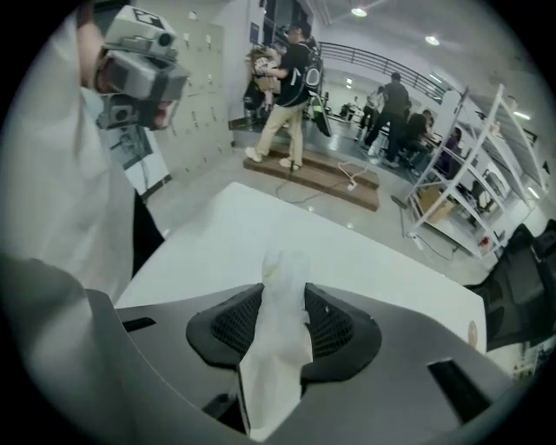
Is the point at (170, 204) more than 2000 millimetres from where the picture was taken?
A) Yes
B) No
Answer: B
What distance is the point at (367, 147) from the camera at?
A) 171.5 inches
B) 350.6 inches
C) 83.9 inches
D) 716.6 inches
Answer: C
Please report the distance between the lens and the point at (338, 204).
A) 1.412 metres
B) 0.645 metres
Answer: A
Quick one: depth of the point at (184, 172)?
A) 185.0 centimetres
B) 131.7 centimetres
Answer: B
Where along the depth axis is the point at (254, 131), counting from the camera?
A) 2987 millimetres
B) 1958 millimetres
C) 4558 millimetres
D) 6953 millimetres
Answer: B
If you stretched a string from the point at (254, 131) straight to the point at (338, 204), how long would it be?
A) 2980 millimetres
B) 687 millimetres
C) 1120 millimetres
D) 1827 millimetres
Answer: D
